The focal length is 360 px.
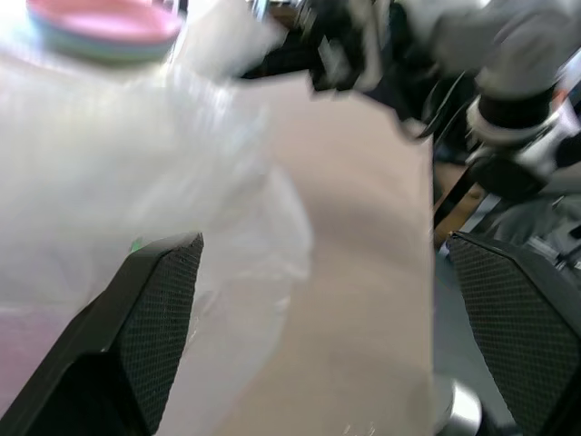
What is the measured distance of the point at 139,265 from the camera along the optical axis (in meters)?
0.072

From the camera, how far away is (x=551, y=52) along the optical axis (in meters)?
0.227

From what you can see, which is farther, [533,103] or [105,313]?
[533,103]

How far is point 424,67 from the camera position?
0.875 feet

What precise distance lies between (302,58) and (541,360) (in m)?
0.245

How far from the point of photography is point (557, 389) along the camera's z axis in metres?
0.061

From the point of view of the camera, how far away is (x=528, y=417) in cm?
6.7

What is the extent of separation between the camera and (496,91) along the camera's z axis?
26.9 centimetres

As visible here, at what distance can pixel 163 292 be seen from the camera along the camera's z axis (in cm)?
7.3

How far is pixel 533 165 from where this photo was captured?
12.07 inches

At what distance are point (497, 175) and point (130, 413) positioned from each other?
13.70 inches

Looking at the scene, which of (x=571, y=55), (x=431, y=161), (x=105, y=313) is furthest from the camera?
(x=431, y=161)

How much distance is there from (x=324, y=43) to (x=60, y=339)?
249 millimetres

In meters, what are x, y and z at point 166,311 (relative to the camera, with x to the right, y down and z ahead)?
(-0.026, 0.019, 0.074)

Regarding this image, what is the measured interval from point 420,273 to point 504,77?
0.182 metres

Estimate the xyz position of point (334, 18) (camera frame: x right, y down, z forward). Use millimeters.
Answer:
(31, -138, 243)

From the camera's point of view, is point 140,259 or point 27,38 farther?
point 27,38

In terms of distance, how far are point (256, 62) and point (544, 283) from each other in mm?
243

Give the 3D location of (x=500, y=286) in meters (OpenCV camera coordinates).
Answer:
(0.046, 0.015, 0.077)

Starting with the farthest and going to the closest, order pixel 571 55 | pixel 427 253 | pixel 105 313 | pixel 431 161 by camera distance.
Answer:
pixel 431 161
pixel 427 253
pixel 571 55
pixel 105 313

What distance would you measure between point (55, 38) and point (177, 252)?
47.7 cm

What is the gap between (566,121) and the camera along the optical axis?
30.4 centimetres

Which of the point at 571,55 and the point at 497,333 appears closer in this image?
the point at 497,333
